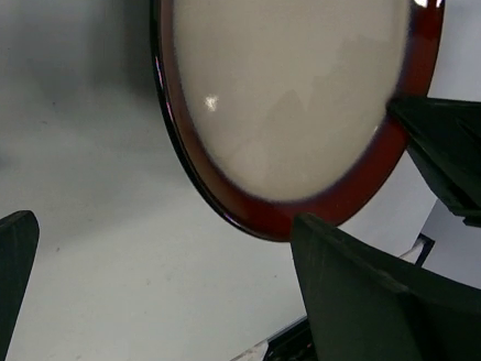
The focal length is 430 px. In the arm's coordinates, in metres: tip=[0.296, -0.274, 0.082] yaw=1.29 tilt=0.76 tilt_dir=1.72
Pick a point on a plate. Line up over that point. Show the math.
Plate: at (295, 43)
Where the gripper would land: (79, 153)
Gap right in the image: about 0.115 m
Gap up in the image: about 0.030 m
Image right, in the arm's axes = (cos(yaw), sin(yaw)) = (cos(1.29), sin(1.29)) = (0.277, 0.961)
Image up, in the arm's axes = (-sin(yaw), cos(yaw)) = (-0.961, 0.277)
Move = gap right * image right + gap up * image up = 0.115 * (0.277, 0.961) + 0.030 * (-0.961, 0.277) = (0.003, 0.119) m
Goal = tip + move = (0.296, -0.274) + (0.003, 0.119) = (0.299, -0.155) m
Length of the move = sqrt(0.003^2 + 0.119^2) = 0.119 m
Already lined up (within 0.02 m)? 0.119 >= 0.02, so no
